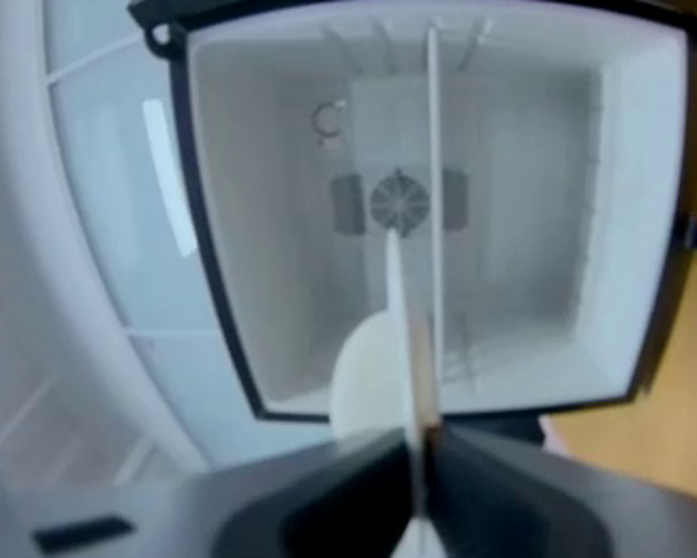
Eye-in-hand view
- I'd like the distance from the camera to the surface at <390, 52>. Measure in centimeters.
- It's about 27 cm away.
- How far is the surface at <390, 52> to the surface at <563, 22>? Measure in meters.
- Straight line: 0.16 m.
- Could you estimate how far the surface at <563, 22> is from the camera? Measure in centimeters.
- 17 cm.
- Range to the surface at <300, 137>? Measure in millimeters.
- It's about 432 mm away.
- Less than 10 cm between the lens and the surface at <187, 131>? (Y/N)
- N
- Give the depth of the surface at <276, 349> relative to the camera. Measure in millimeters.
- It's 369 mm away.
